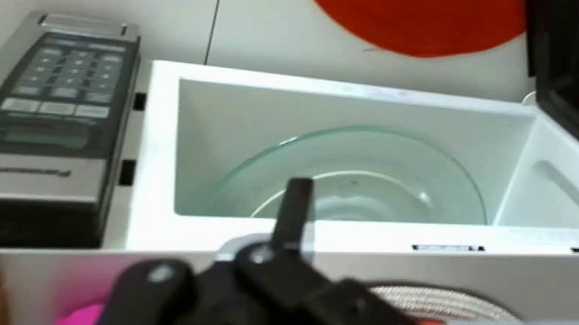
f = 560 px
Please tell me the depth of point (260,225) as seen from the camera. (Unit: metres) 0.338 metres
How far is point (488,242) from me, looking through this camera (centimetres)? 36.2 centimetres
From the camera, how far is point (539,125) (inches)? 23.5 inches
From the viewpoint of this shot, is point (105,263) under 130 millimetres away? No
